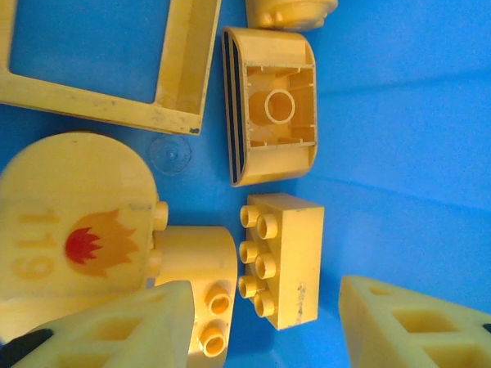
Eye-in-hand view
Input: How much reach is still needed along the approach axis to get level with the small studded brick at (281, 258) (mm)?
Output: Estimated 27 millimetres.
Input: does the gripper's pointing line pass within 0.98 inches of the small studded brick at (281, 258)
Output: yes
